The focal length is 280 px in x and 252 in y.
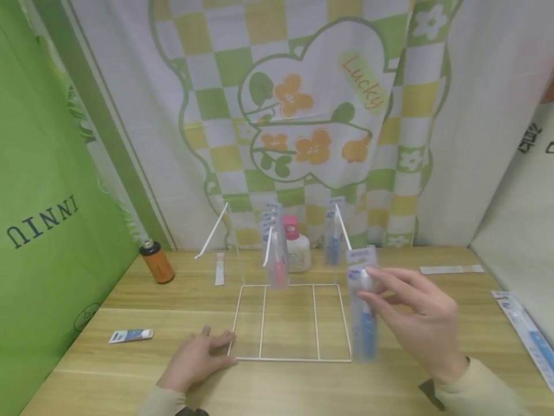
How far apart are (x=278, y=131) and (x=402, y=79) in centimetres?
26.6

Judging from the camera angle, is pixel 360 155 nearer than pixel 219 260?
Yes

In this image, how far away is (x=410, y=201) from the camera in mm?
735

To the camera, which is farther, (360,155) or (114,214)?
(114,214)

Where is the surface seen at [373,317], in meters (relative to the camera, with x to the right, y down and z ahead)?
(0.142, 0.179, 0.419)

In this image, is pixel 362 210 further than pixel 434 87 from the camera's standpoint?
Yes

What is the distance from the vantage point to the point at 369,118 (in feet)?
1.902

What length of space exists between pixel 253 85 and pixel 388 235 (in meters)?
0.571

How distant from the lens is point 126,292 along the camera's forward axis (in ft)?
2.576

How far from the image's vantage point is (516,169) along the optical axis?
69.1 centimetres

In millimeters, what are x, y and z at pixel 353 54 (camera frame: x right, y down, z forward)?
(144, -320, 531)

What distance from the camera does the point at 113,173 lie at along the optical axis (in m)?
0.764

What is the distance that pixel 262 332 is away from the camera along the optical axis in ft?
2.069

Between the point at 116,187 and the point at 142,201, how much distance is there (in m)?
0.083

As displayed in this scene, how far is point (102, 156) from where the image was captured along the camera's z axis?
0.737 m

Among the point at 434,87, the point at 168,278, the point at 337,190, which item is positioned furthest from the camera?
the point at 168,278

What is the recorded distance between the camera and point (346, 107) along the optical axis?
1.937 ft

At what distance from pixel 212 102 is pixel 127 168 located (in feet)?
1.101

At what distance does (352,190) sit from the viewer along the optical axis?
70.3cm

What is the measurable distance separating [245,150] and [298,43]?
259 millimetres

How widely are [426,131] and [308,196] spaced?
311 millimetres

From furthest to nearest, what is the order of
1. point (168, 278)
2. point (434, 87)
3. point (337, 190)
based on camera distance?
point (168, 278) > point (337, 190) > point (434, 87)

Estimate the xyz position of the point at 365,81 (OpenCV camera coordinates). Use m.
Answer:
(0.171, -0.270, 0.549)
